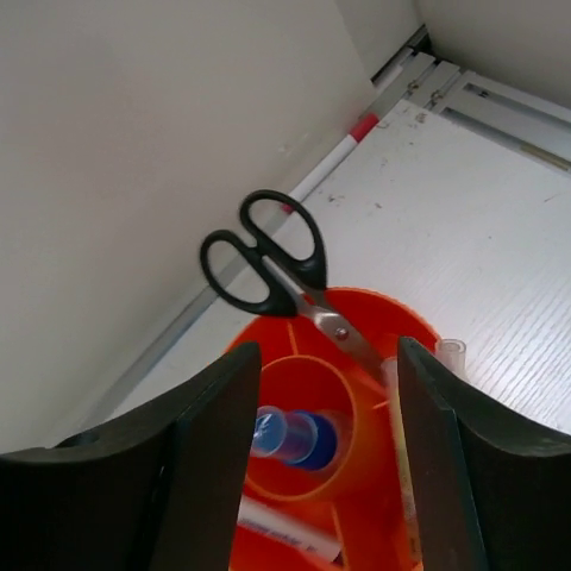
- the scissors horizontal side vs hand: Left
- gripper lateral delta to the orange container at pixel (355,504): 0.01 meters to the right
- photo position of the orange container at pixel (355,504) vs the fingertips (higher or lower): Lower
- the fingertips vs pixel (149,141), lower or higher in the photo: Lower
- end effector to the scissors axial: 0.08 meters
